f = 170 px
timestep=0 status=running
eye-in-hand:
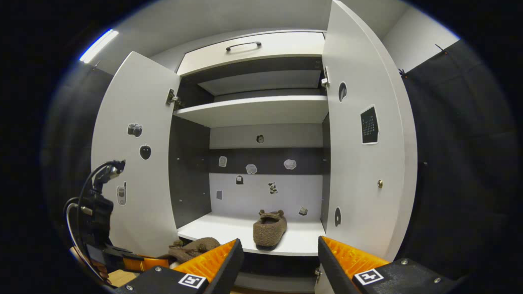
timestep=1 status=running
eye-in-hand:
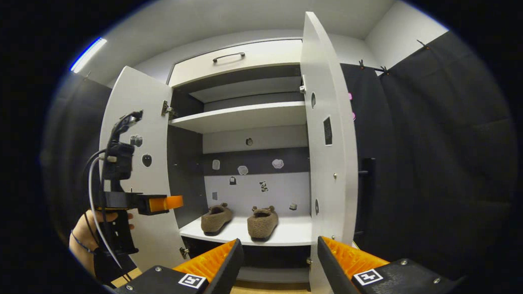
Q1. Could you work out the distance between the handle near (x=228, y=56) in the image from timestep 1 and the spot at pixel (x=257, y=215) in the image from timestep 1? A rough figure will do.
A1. 71 centimetres

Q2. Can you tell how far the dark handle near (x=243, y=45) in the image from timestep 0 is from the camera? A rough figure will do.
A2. 49 centimetres

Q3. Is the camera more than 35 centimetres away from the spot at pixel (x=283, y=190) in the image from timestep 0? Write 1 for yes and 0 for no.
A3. 1

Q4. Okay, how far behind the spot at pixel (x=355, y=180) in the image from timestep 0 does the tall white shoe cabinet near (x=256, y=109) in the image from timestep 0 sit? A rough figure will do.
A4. 34 centimetres

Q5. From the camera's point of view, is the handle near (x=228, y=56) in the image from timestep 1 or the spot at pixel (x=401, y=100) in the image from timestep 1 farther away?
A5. the spot at pixel (x=401, y=100) in the image from timestep 1

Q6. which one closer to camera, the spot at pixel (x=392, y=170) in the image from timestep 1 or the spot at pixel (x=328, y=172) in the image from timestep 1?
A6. the spot at pixel (x=328, y=172) in the image from timestep 1

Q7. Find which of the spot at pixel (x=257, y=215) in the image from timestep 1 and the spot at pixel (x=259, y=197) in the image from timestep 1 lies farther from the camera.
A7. the spot at pixel (x=259, y=197) in the image from timestep 1

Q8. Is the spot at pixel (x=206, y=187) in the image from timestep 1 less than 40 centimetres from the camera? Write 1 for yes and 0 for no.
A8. 0

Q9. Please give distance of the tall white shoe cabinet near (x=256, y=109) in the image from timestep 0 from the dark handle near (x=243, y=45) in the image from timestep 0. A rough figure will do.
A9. 30 centimetres

